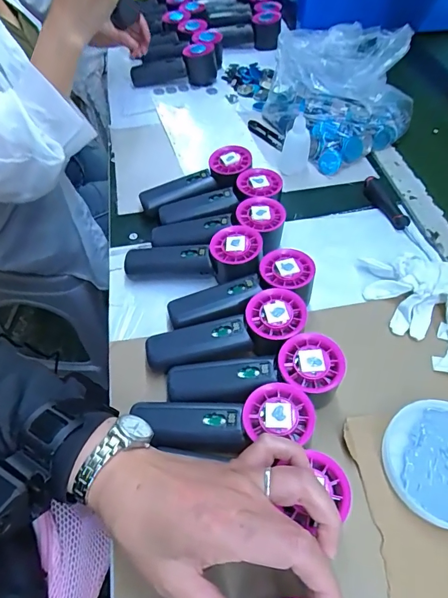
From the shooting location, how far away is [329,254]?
1.680 ft

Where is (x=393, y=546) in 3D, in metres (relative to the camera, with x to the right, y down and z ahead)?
(0.132, 0.193, 0.314)

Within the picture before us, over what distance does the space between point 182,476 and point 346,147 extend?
0.521 meters

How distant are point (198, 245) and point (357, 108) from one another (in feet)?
1.213

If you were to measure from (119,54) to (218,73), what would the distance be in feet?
0.685

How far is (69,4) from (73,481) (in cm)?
49.2

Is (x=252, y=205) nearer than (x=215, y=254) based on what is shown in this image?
No

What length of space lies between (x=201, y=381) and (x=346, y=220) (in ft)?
1.035

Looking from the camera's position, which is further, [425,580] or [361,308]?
[361,308]

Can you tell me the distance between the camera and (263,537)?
0.719 feet

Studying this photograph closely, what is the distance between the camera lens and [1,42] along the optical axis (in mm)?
555

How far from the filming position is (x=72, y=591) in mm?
322

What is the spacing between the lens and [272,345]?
0.370 metres

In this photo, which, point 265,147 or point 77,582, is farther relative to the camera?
point 265,147

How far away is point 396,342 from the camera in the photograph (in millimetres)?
424

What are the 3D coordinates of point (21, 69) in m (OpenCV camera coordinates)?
(-0.292, -0.331, 0.580)

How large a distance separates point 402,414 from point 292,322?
0.421 feet

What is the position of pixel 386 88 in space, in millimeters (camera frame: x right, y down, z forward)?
(252, -325, 623)

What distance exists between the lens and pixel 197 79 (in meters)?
0.761

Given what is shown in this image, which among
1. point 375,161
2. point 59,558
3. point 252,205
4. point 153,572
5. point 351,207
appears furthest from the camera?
point 375,161

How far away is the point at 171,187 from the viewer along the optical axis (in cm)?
53.5

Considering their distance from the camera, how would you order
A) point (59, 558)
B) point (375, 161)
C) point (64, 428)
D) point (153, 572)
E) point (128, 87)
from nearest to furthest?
point (153, 572) < point (64, 428) < point (59, 558) < point (375, 161) < point (128, 87)

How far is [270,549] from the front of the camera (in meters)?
0.215
